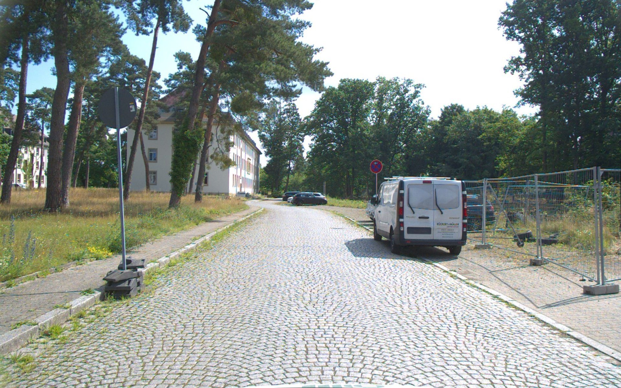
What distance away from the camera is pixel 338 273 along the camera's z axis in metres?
9.51

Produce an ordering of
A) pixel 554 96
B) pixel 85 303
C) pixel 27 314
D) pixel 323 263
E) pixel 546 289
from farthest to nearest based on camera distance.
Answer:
pixel 554 96, pixel 323 263, pixel 546 289, pixel 85 303, pixel 27 314

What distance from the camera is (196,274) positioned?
9.36 meters

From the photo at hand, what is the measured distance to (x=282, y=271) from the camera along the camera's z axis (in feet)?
31.3

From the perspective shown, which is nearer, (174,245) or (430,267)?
(430,267)

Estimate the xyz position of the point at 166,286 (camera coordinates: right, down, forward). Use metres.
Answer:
(-2.32, 1.42, 8.14)

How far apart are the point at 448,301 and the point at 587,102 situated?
61.4m

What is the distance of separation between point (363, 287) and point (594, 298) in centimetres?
346

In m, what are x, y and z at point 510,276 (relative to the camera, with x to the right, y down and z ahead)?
(3.70, 1.56, 9.90)

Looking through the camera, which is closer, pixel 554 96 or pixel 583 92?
pixel 583 92

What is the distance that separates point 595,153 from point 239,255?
62.9m

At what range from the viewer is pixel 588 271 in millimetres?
10494

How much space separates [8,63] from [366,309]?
1913cm

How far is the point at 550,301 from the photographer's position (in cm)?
767

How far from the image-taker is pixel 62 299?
681cm

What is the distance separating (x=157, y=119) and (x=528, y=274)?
70.1 meters

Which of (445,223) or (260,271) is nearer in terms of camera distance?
(260,271)

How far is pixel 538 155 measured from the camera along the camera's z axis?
77.3m

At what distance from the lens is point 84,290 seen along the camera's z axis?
24.2 ft

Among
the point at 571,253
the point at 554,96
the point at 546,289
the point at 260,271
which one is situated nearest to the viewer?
the point at 546,289

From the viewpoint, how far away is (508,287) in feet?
29.0

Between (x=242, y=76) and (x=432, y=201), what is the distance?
14.1 m

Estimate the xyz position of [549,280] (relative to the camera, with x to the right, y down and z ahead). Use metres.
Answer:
(4.21, 1.54, 9.41)
